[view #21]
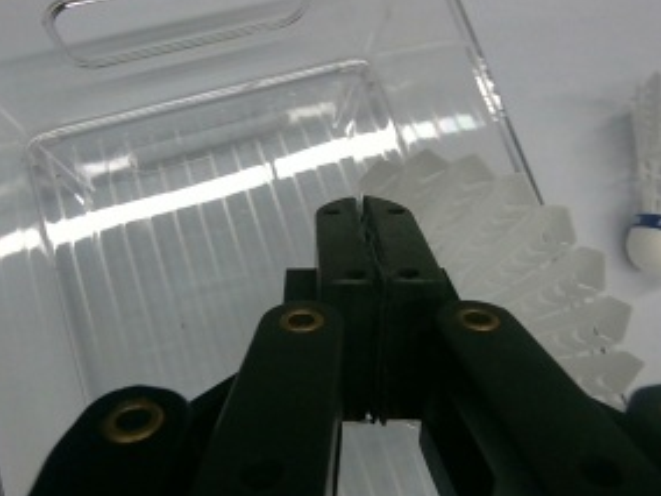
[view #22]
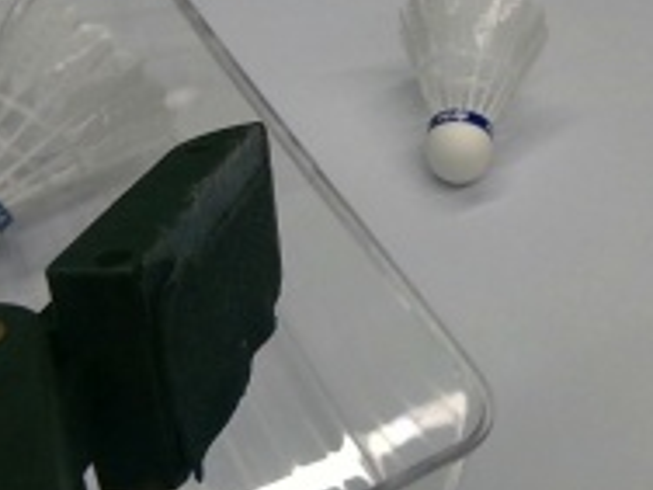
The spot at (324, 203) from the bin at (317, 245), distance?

Around 0.017 metres.

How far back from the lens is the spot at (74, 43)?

Around 0.245 metres.

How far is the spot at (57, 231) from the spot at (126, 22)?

Around 0.081 metres.

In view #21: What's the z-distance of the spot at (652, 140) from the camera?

Around 0.214 metres.

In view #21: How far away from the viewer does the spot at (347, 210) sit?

Around 0.129 metres.

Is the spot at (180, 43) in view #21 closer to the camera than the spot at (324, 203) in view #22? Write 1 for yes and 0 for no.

0

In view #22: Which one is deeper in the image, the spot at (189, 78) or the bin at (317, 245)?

The spot at (189, 78).

